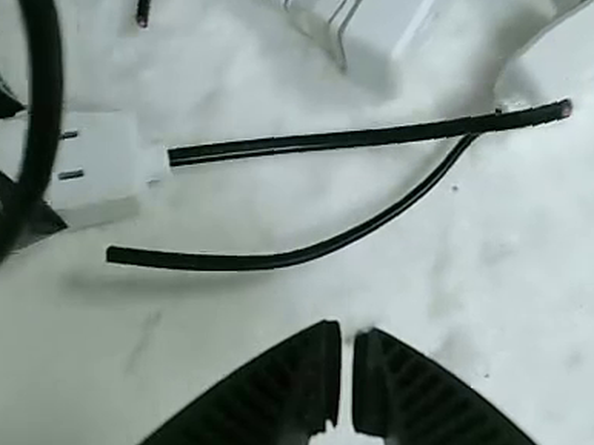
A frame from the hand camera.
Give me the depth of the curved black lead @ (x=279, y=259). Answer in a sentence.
Measured from the camera, the curved black lead @ (x=279, y=259) is 209 mm away.
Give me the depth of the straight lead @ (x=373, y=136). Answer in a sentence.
Measured from the camera, the straight lead @ (x=373, y=136) is 222 mm away.
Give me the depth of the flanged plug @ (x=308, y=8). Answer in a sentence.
Measured from the camera, the flanged plug @ (x=308, y=8) is 225 mm away.
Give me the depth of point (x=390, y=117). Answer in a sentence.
Measured from the camera, point (x=390, y=117) is 228 mm away.
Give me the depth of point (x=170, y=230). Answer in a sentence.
Measured from the camera, point (x=170, y=230) is 216 mm away.
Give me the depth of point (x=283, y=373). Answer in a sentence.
Measured from the camera, point (x=283, y=373) is 123 mm away.
